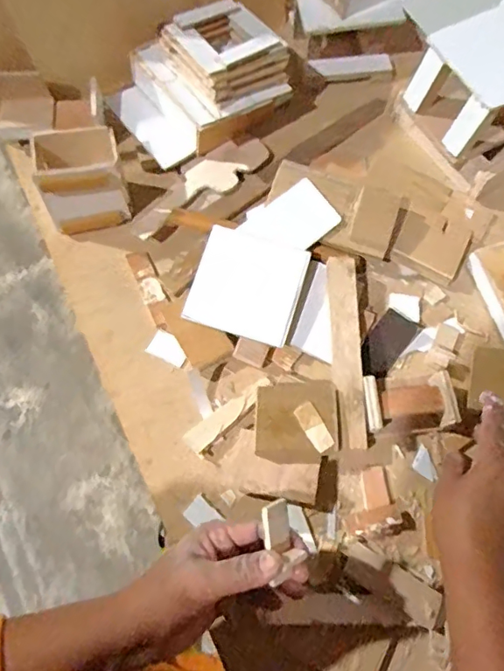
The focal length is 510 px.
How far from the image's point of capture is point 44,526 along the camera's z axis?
46.79 inches

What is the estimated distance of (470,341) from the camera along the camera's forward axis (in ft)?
1.671

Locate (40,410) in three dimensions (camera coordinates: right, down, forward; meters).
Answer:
(-0.533, 0.189, 1.282)

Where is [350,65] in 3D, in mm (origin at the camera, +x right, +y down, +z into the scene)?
(121, -332, 625)

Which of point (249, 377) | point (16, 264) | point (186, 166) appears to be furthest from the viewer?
point (16, 264)

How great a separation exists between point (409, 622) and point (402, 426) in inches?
6.32

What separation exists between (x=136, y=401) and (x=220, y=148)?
0.981 ft

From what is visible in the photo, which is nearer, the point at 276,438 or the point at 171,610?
the point at 171,610

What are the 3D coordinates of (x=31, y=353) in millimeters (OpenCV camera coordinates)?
(-572, 46, 1316)

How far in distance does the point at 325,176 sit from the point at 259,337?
186 millimetres

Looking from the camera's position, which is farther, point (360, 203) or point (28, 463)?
point (28, 463)

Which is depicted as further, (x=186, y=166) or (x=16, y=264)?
(x=16, y=264)

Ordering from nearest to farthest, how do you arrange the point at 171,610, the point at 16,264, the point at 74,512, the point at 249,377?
the point at 171,610 < the point at 249,377 < the point at 74,512 < the point at 16,264

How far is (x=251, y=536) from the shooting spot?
0.378 meters

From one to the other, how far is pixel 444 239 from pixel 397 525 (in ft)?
0.942

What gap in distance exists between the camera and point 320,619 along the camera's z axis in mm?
407

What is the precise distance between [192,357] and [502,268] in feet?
1.061

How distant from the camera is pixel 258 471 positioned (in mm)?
444

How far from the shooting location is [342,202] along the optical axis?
0.511 metres

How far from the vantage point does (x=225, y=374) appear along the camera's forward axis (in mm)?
497

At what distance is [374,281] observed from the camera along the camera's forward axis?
0.535 m

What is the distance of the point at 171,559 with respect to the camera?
36.2 centimetres

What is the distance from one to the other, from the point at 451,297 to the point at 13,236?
4.163 ft
